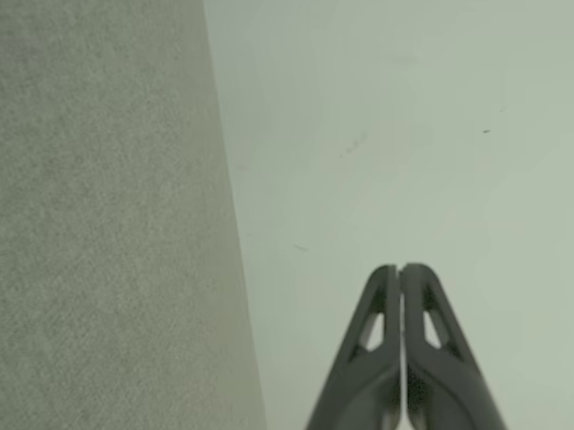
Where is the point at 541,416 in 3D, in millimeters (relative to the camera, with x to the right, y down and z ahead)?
(438, 350, 821)

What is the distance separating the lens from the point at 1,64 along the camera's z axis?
0.17 meters

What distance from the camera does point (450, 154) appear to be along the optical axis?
65.0 centimetres

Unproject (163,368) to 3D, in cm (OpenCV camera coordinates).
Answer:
(-6.0, 7.8, 27.8)

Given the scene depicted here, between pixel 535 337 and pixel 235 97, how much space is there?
22.19 inches

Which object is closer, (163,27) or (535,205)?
(163,27)

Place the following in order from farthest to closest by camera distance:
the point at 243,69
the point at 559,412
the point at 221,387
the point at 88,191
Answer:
the point at 559,412 > the point at 243,69 > the point at 221,387 > the point at 88,191

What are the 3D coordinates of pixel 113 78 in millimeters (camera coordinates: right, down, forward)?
(-69, -56, 236)

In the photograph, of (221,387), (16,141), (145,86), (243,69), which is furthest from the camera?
(243,69)

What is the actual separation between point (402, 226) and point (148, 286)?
1.643 ft

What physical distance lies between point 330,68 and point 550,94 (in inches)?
10.58

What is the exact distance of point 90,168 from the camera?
219 mm

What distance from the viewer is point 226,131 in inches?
26.60

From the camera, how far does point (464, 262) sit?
0.72m

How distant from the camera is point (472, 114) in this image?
622 mm

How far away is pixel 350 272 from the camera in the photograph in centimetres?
75.2

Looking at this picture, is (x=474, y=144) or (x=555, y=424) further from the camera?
(x=555, y=424)

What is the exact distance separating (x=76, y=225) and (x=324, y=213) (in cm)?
52.3

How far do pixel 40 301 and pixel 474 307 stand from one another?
2.221ft

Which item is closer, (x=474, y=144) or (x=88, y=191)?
(x=88, y=191)

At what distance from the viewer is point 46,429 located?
0.19 m

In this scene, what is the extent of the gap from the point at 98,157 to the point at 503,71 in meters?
0.52

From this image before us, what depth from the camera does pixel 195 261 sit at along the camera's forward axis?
324 millimetres
